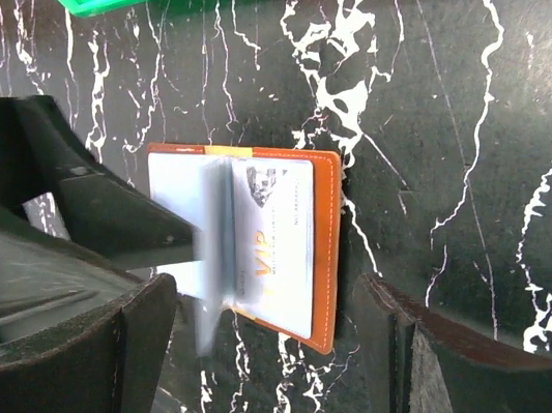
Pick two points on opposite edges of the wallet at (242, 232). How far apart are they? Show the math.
Real size ≈ 10.1 cm
Opposite edges: (242, 313), (244, 147)
Size in the image = sqrt((244 - 242)^2 + (313 - 147)^2) = 166 px
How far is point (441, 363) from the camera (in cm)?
7.2
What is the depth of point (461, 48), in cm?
15.7
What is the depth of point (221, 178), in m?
0.237
